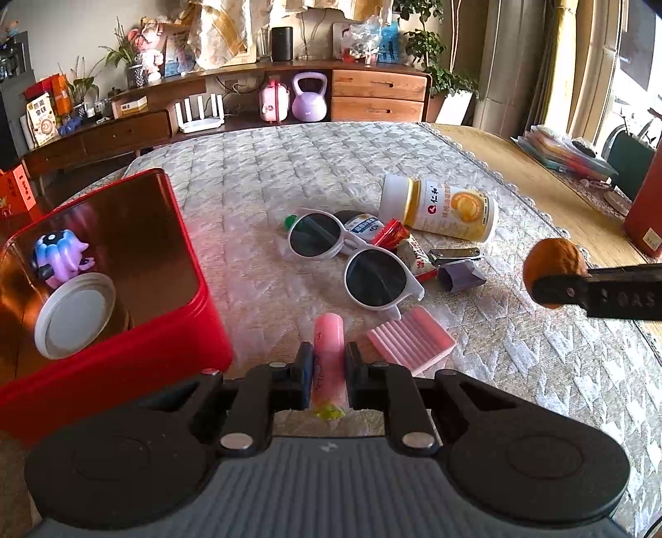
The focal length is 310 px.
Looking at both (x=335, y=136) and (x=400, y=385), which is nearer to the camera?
(x=400, y=385)

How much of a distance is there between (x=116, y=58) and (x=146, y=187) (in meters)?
1.755

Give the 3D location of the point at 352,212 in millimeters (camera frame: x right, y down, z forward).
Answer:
(22, -56, 272)

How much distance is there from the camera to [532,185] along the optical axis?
38.3 cm

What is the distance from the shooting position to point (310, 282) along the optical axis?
0.750 ft

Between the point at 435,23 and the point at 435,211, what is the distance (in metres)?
1.755

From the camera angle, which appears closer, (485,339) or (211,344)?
(211,344)

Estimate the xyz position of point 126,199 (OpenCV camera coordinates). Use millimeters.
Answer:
(-182, -70, 233)

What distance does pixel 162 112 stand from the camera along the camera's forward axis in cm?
126.2

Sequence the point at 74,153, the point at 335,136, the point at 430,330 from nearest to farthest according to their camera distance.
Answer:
1. the point at 430,330
2. the point at 335,136
3. the point at 74,153

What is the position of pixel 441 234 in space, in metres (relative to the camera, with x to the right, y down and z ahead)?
(0.105, -0.038, 0.273)

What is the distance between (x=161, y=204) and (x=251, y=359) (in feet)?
0.572

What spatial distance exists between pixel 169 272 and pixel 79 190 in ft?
5.901

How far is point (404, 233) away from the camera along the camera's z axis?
237mm

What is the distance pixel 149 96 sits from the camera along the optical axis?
4.146ft

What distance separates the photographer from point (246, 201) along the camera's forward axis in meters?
0.307

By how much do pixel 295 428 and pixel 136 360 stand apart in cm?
8.8

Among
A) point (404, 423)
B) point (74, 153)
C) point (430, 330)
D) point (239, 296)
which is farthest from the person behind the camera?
point (74, 153)

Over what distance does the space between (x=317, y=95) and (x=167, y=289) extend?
58.16 inches

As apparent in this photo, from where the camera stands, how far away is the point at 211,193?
320 millimetres

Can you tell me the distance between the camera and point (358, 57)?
4.307ft

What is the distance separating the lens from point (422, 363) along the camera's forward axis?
0.172m

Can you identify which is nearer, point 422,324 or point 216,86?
point 422,324
